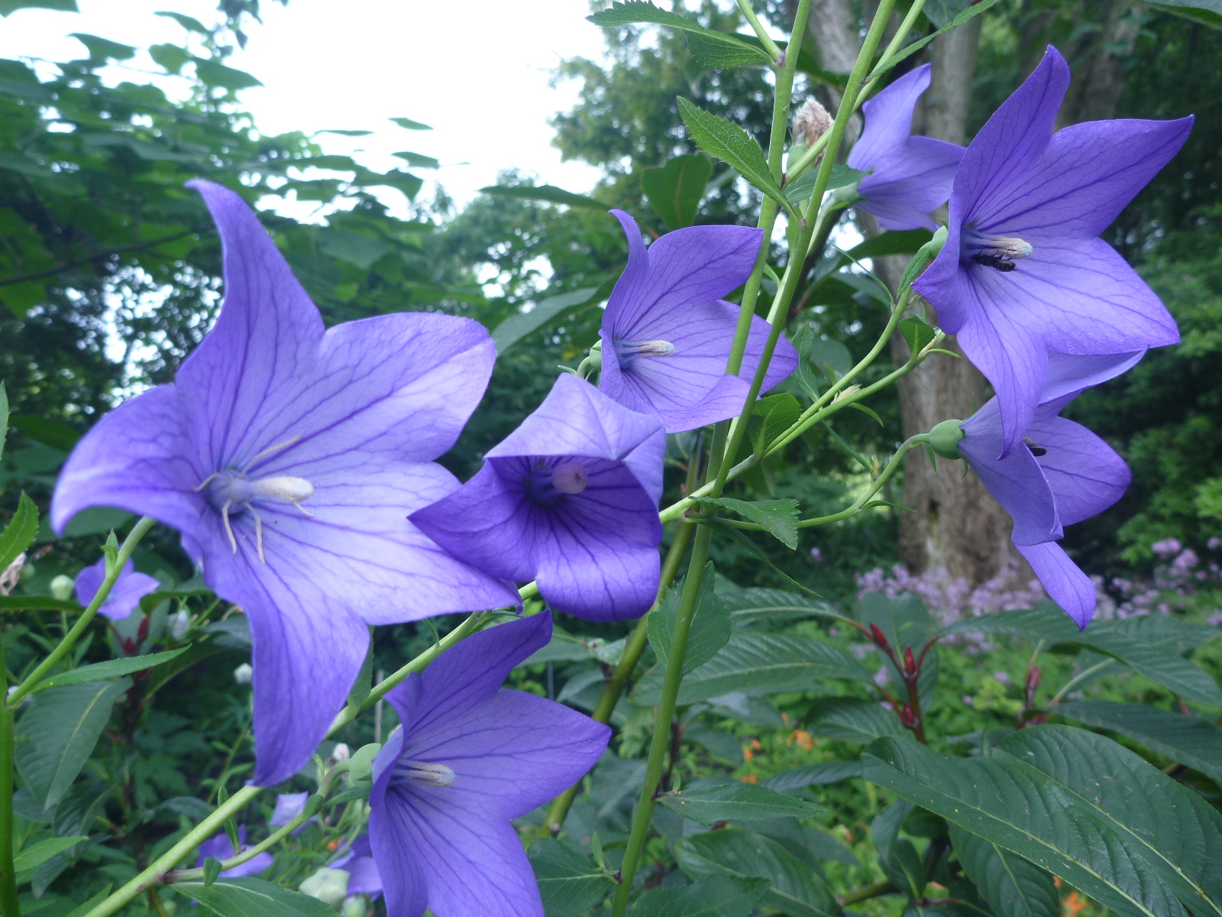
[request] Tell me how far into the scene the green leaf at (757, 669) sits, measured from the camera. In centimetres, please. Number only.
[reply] 32.7
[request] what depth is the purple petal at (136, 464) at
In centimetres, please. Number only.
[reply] 11.3
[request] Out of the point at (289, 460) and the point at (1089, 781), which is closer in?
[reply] point at (289, 460)
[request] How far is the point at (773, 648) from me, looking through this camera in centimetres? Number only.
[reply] 34.0
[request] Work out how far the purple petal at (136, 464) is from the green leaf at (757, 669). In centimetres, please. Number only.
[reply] 25.6
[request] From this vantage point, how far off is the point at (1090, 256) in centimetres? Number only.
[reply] 18.3
